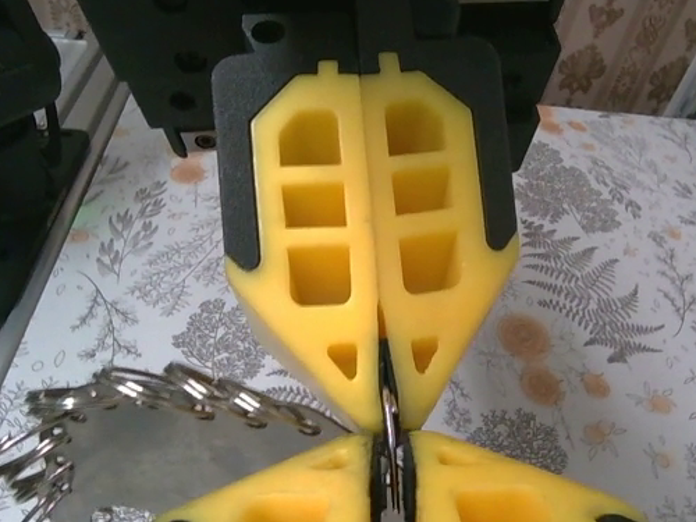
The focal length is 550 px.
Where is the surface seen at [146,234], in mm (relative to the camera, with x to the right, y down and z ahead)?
(-148, -20, 410)

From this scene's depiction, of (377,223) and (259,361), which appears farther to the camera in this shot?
(259,361)

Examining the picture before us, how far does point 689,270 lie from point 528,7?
1.386 feet

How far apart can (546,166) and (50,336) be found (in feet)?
1.507

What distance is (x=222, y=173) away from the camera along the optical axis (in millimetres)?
95

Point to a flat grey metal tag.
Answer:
[159, 475]

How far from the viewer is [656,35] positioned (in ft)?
2.228

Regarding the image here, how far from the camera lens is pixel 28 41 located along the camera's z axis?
0.327 meters

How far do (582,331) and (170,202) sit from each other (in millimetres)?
331

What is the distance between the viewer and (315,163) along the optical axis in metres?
0.105

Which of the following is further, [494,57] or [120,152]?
[120,152]

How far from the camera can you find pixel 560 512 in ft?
0.205

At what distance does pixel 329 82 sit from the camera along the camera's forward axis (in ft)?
0.321

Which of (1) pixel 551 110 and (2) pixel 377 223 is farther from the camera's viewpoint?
(1) pixel 551 110

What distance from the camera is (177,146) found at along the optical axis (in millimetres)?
150

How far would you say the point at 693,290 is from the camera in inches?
17.06

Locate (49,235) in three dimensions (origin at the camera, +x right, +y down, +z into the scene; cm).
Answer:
(-21.1, -1.8, 39.8)

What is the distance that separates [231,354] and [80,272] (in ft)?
0.409
